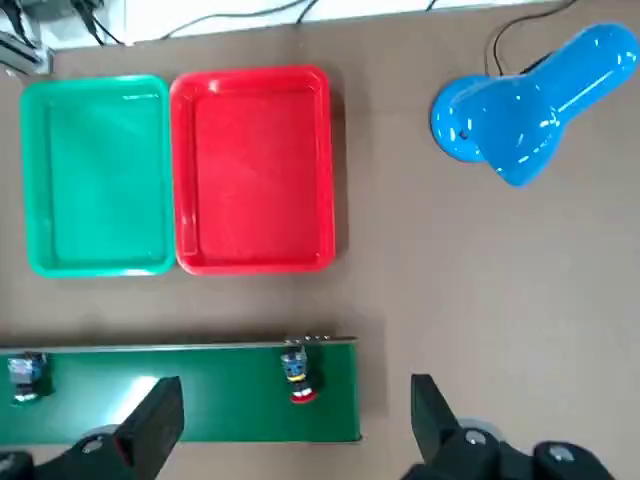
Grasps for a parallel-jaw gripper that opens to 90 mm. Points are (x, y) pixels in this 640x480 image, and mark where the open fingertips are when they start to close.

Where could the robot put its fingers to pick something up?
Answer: [[282, 378], [315, 372]]

